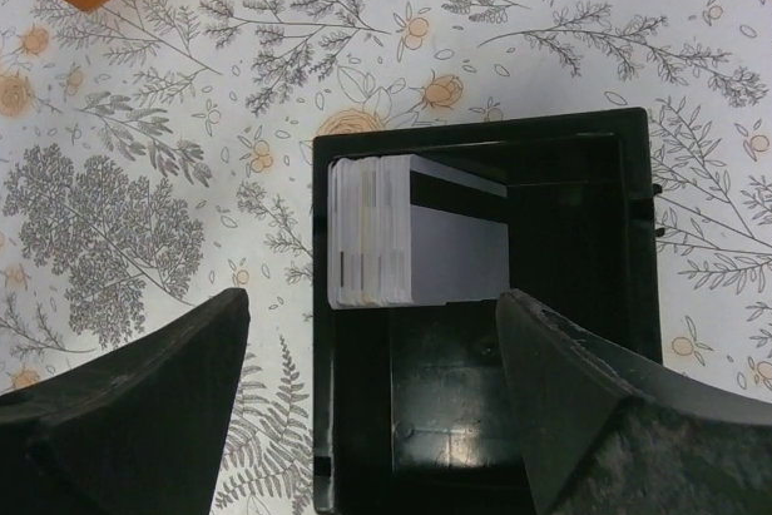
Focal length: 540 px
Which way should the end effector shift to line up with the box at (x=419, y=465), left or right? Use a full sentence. To grasp the box at (x=419, y=465), the jaws have to slide right.
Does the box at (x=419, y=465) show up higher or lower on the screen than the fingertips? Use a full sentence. In the photo, the box at (x=419, y=465) appears lower than the fingertips.
